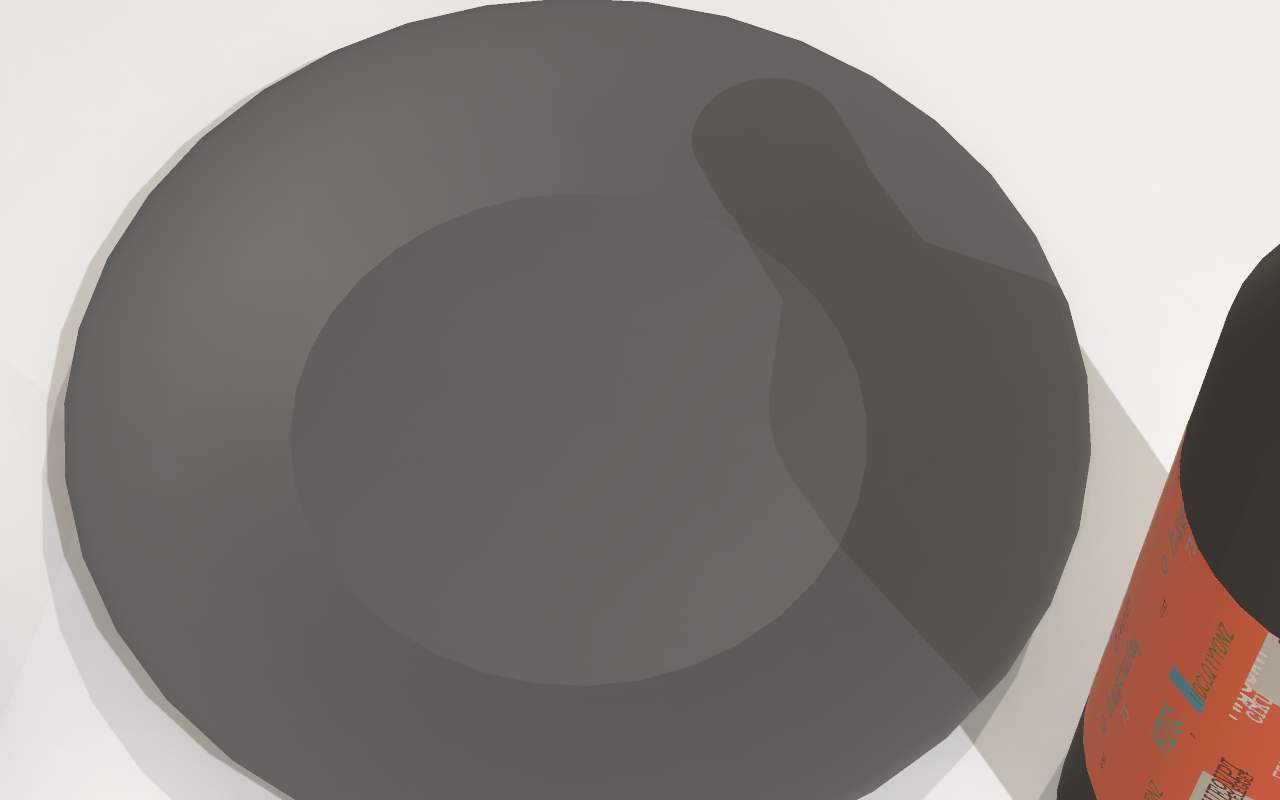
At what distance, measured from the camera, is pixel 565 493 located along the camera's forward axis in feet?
2.09

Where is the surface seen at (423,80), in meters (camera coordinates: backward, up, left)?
(-0.689, 0.084, 0.057)

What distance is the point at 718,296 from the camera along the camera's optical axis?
668 mm

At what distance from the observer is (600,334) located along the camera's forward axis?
0.66m

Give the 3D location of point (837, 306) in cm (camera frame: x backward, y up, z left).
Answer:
(-66.6, 2.4, -5.0)

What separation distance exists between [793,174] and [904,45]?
0.06 m

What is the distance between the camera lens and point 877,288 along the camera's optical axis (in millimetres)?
665

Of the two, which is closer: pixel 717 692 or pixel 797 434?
pixel 717 692

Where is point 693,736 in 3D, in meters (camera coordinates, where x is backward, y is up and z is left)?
(-0.596, -0.076, -0.012)

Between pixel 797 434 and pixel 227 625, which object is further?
pixel 797 434

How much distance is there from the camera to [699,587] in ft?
2.05

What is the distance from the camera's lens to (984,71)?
2.341 ft

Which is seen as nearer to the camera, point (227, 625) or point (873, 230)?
point (227, 625)

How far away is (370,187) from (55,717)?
6.31 inches

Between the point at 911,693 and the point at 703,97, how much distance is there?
0.589ft

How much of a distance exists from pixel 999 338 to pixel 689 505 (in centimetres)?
8.8

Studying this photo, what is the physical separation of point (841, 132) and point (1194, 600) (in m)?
0.24

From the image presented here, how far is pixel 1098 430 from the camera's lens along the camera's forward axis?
653 millimetres

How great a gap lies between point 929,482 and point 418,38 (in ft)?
0.60

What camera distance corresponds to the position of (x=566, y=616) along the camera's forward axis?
0.62 meters

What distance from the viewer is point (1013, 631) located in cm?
60.1
